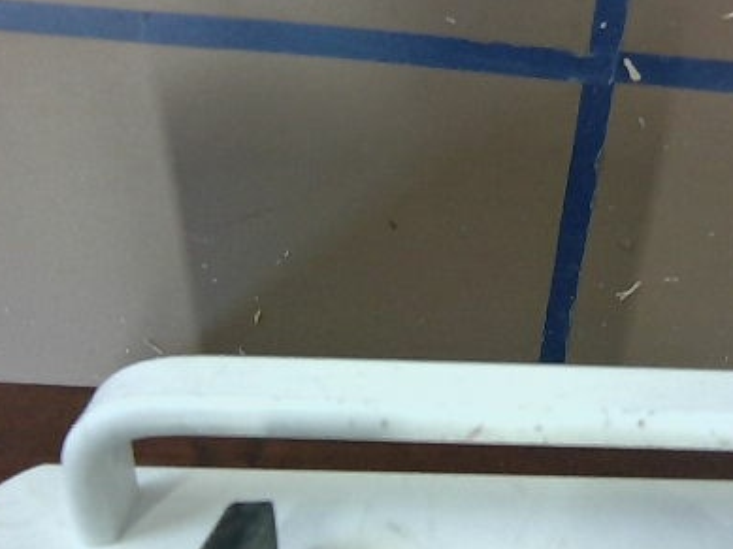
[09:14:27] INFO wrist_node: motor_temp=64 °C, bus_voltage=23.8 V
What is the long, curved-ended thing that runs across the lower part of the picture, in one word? Handle
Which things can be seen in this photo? A white handle on a white object, a brownish surface with blue tape strips and small pale scraps, a strip of dark reddish-brown surface, and a small dark piece at the bottom edge.
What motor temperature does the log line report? 64 °C
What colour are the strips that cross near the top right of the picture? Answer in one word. Blue
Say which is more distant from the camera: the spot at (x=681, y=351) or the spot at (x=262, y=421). spot at (x=681, y=351)
